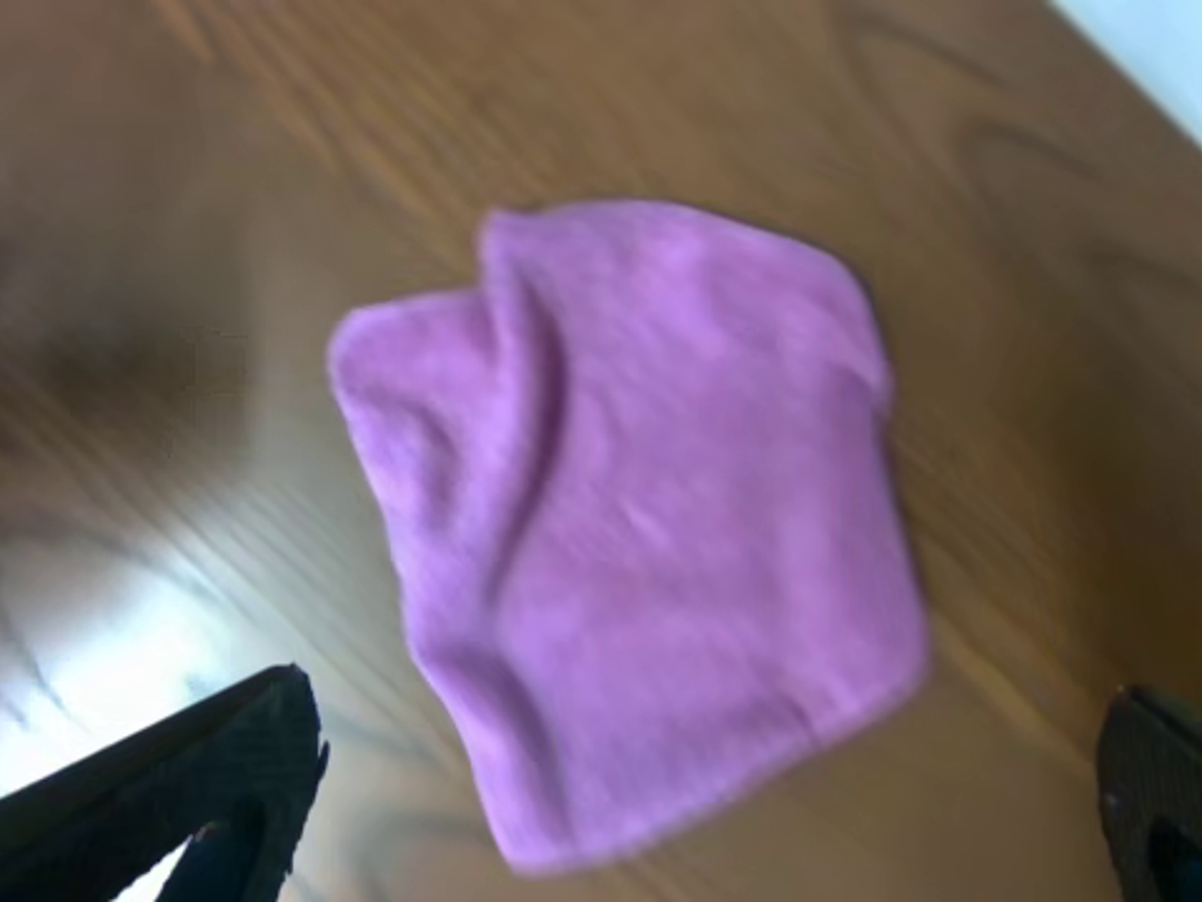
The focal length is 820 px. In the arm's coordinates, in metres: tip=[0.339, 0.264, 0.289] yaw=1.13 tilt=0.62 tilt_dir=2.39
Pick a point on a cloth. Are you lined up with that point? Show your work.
Cloth: pixel (619, 404)
Going straight down, the gripper lands at: (572, 616)
Error right in the image ≈ 0.020 m
Error up in the image ≈ 0.101 m
Image right, in the arm's axes = (cos(yaw), sin(yaw)) = (cos(1.13), sin(1.13)) = (0.427, 0.904)
Image up, in the arm's axes = (-sin(yaw), cos(yaw)) = (-0.904, 0.427)
Move = error right × image right + error up × image up = 0.020 × (0.427, 0.904) + 0.101 × (-0.904, 0.427) = (-0.083, 0.061) m
Goal = tip + move = (0.339, 0.264) + (-0.083, 0.061) = (0.256, 0.325) m
Distance to move = √((-0.083)² + 0.061²) = 0.103 m
Lined up (within 0.02 m)? 0.103 ≥ 0.02, so no
